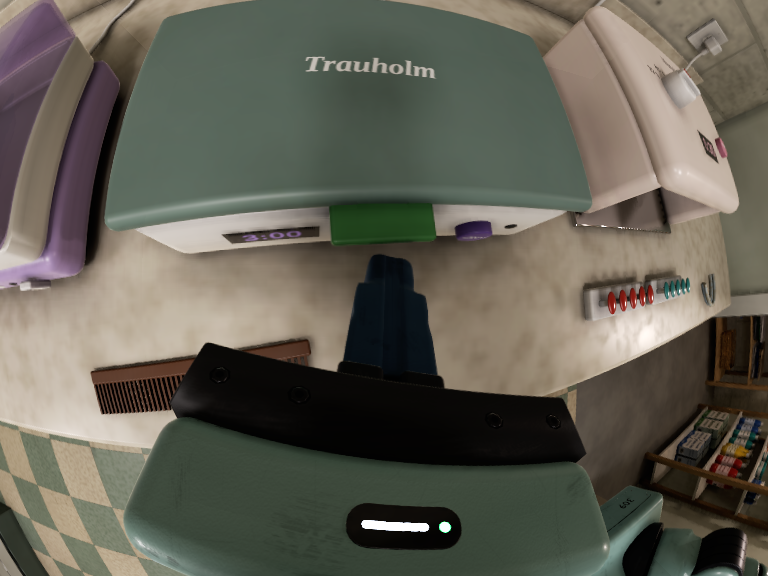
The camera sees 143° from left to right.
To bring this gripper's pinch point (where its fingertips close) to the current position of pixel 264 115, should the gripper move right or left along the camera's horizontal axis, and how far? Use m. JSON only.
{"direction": "left", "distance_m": 0.051}

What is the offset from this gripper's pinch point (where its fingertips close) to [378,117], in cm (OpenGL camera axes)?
(-0.3, 6.9, 3.6)

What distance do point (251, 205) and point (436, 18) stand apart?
155 mm

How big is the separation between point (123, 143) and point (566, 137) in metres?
0.23

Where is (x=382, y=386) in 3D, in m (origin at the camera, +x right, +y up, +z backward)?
(0.000, -0.022, -0.066)

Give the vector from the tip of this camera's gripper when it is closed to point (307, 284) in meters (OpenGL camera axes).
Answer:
(-0.048, -0.001, -0.032)

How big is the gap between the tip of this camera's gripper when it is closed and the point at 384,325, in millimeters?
55

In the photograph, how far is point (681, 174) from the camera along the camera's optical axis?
0.12 metres

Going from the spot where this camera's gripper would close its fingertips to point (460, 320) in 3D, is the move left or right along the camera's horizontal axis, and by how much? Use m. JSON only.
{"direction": "right", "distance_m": 0.051}

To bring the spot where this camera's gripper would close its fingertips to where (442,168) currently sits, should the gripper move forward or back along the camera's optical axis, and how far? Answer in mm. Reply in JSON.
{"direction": "back", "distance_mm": 32}

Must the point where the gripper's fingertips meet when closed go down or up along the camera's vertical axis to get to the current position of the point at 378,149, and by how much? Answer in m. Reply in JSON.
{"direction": "up", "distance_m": 0.053}

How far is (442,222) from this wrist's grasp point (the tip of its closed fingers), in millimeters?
45

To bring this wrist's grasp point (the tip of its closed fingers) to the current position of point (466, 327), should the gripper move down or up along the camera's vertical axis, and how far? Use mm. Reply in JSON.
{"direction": "down", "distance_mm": 31}

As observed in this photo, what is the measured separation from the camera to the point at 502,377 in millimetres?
209

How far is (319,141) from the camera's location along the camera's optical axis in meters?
0.11

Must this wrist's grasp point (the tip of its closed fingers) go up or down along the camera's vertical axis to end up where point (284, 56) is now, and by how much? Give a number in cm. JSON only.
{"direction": "up", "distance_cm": 10.5}

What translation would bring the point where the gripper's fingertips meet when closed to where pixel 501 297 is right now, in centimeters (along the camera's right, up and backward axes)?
(8.5, -1.0, -6.0)

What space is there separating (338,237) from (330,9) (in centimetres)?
13.4

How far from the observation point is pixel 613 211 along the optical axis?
247mm

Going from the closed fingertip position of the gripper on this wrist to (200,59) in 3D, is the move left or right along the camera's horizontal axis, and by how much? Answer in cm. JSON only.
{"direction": "left", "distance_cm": 9.0}
